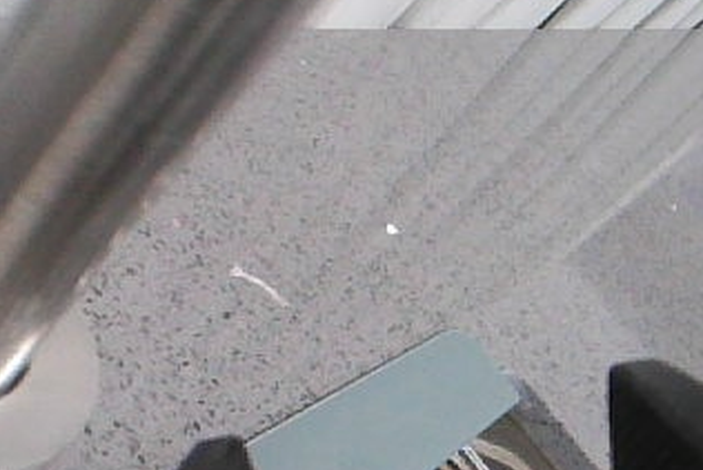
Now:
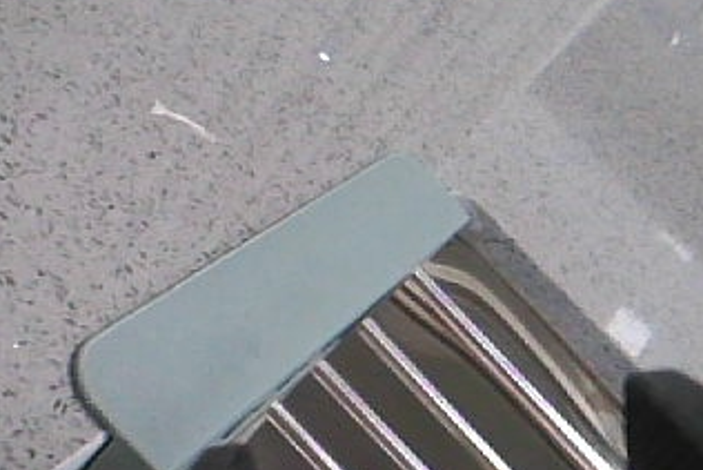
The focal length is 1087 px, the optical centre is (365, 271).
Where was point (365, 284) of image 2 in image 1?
[418, 458]
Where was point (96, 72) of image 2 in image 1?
[183, 232]
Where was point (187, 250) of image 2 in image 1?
[253, 411]
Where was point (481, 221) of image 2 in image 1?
[531, 402]
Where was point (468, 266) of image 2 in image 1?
[515, 446]
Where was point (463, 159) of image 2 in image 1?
[516, 338]
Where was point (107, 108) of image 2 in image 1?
[190, 267]
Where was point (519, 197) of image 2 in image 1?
[568, 380]
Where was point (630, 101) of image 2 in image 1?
[678, 291]
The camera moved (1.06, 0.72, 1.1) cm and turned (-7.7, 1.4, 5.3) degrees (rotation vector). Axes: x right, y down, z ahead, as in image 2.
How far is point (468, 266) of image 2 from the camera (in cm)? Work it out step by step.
Same point in image 1: (515, 446)
Lens distortion: small
With the camera's turn undone = (515, 446) rotated by (7.7, -1.4, -5.3) degrees = (495, 285)
Parallax in x = 495 - 468 = 27 px
Pixels from centre = 495 - 365 = 130 px
Depth = (focal length * move right - pixels from centre * move ahead) / parallax = (1087 * 1.06 - 130 * 1.1) / 27 = (1152.22 - 143) / 27 = 1009.22 / 27 = 37.4 cm
